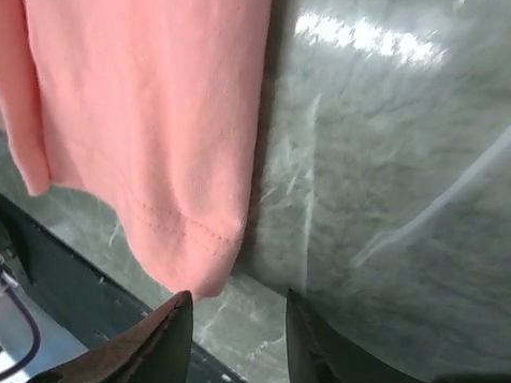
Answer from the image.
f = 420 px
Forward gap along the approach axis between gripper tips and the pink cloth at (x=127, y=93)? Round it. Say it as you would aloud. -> Five centimetres.
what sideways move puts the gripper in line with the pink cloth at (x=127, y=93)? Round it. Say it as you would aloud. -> Four centimetres to the left.
